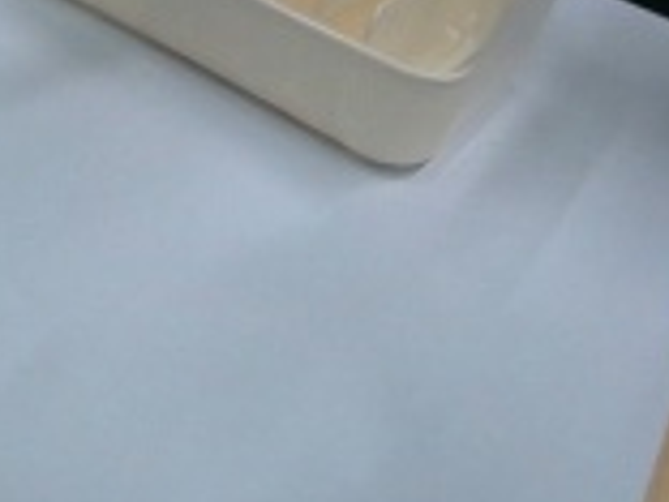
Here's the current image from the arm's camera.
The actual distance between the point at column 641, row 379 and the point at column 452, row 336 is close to 6 cm.
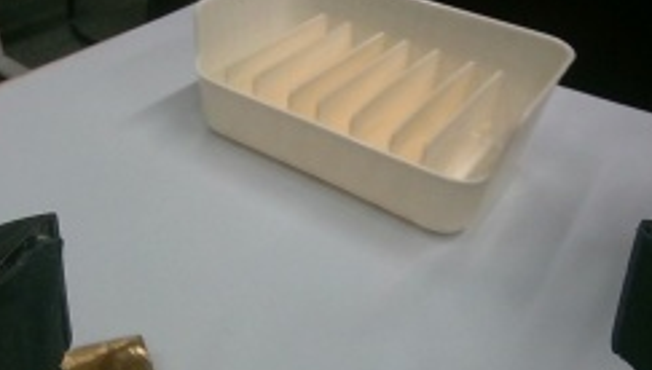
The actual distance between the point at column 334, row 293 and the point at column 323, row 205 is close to 8 cm.
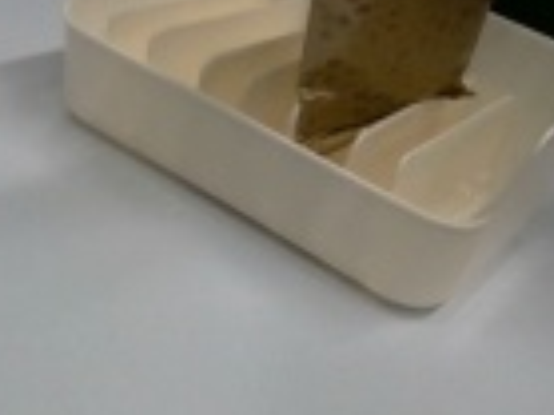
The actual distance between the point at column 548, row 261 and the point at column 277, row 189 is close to 15 cm.
